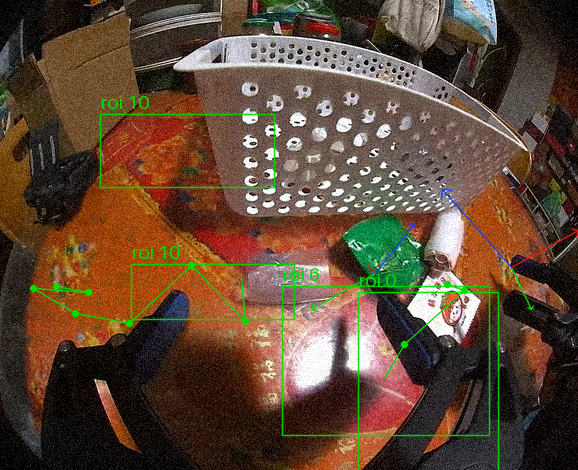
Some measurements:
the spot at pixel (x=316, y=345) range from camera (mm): 128
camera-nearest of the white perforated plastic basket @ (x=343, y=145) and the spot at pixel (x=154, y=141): white perforated plastic basket @ (x=343, y=145)
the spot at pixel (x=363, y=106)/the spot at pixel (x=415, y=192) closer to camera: spot at pixel (x=363, y=106)
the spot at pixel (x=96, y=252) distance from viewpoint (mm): 145
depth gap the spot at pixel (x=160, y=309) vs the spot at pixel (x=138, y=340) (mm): 24
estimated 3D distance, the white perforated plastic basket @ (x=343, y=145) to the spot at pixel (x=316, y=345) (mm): 120
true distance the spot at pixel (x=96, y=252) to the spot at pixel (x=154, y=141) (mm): 167
